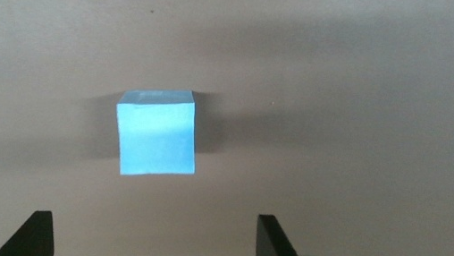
wrist view, fingers at the blue block at (155, 132), up or down? Answer: up
how much further does the gripper need to advance to be level with the blue block at (155, 132)
In centimeters, please. Answer: 10.4 centimetres
